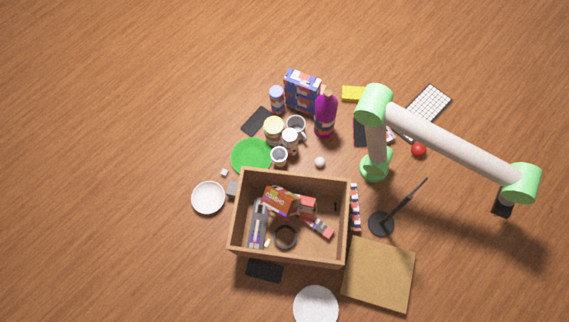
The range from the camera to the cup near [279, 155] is 1.54 m.
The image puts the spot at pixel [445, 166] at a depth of 1.50 m.
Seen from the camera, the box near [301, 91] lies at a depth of 1.46 m.
